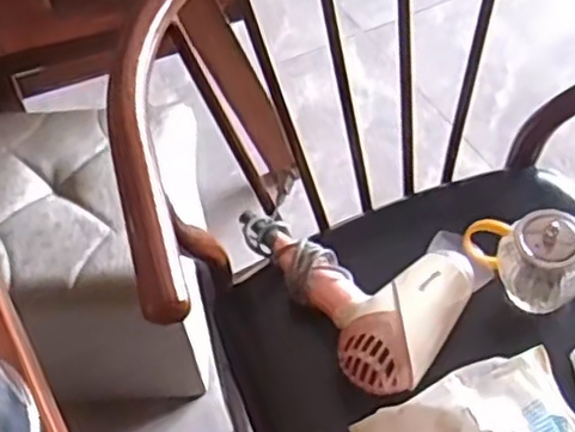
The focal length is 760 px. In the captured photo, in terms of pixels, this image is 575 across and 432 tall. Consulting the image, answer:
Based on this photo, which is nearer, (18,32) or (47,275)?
(47,275)

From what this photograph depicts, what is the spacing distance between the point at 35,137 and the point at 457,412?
736 millimetres

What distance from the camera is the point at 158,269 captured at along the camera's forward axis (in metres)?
0.52

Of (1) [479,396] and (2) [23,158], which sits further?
(2) [23,158]

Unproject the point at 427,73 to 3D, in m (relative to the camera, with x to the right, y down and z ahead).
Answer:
(0.325, -0.330, 1.738)

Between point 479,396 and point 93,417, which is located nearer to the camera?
point 479,396

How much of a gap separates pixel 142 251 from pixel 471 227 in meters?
0.36

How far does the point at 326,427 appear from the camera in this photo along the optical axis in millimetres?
699

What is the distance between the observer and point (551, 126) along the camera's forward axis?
843mm

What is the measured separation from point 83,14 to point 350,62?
68.3 cm

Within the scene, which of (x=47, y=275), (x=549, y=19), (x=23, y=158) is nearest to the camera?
(x=47, y=275)

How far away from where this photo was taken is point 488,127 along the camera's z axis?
1546 mm

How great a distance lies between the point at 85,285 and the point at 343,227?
1.020 ft

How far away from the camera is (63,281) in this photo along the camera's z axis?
3.048ft

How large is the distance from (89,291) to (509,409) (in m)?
0.52

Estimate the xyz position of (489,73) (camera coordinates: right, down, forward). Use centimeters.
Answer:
(44.1, -31.1, 161.9)

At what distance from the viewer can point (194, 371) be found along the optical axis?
1.11 meters

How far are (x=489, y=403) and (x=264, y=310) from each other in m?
0.24

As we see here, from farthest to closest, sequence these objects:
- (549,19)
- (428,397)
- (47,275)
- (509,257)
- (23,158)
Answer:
(549,19), (23,158), (47,275), (509,257), (428,397)

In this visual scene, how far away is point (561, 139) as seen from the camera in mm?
1525

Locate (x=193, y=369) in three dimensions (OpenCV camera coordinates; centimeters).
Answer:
(-13.2, 21.8, 110.4)

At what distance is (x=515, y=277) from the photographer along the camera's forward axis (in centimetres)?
71.8

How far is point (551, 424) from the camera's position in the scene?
24.47 inches
